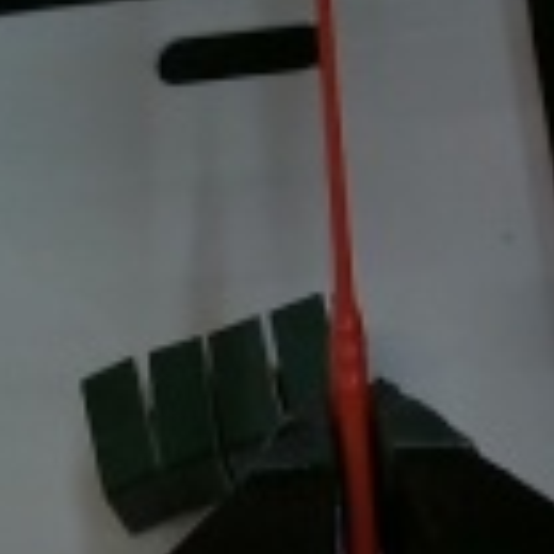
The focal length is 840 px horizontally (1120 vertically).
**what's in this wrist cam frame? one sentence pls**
A dim view of a white board with a dark handle slot, a row of dark green pieces on it, and a long thin red tool reaching down to a dark shape at the bottom.

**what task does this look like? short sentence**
It looks like a dark green item is being cut into pieces on a board.

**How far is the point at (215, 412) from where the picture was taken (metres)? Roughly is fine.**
Roughly 0.31 meters from the viewpoint.

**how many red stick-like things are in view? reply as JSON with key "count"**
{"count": 1}

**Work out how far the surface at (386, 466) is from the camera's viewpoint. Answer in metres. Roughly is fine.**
The depth is 0.11 meters.

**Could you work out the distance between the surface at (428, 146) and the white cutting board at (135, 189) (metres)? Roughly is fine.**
It comes to 0.14 meters.

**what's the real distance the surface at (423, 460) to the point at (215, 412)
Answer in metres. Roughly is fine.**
Approximately 0.21 meters.

